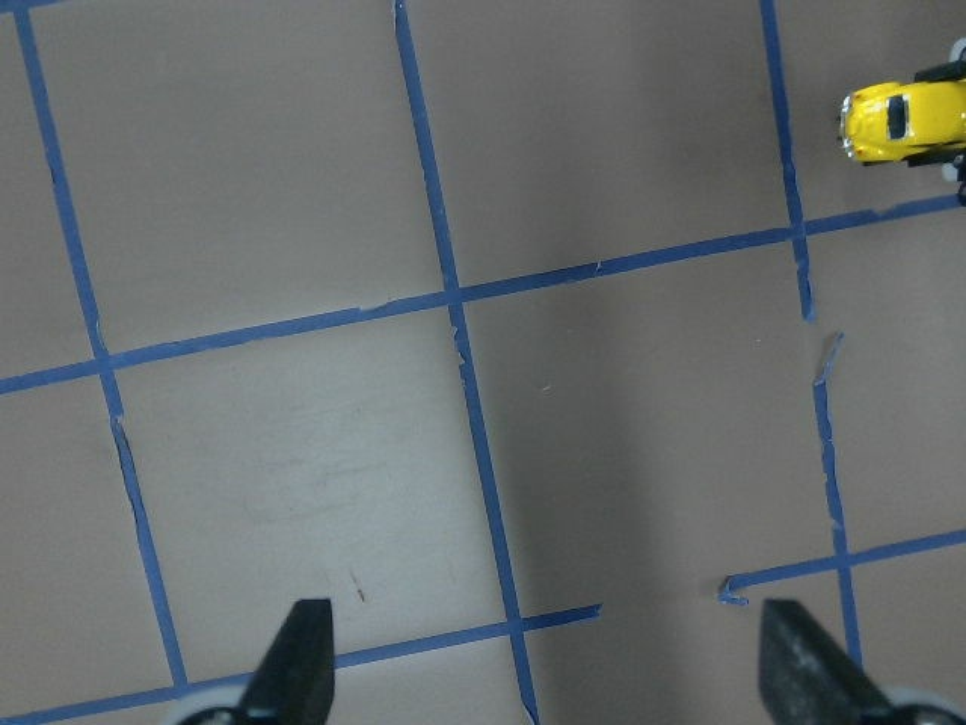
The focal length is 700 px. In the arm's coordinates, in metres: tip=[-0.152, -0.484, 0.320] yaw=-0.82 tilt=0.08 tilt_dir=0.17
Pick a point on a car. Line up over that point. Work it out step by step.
Car: at (891, 121)
Where the gripper would land: (489, 424)
Offset right in the picture ~ 0.235 m
Offset up in the picture ~ 0.181 m
Picture right, in the arm's axes = (cos(yaw), sin(yaw)) = (cos(-0.82), sin(-0.82)) = (0.682, -0.731)
Picture up, in the arm's axes = (-sin(yaw), cos(yaw)) = (0.731, 0.682)
Move = offset right * picture right + offset up * picture up = 0.235 * (0.682, -0.731) + 0.181 * (0.731, 0.682) = (0.293, -0.048) m
New position = tip + move = (-0.152, -0.484) + (0.293, -0.048) = (0.141, -0.532) m
Length of the move = sqrt(0.293**2 + (-0.048)**2) = 0.297 m
Lined up already (within 0.02 m)? 0.297 >= 0.02, so no
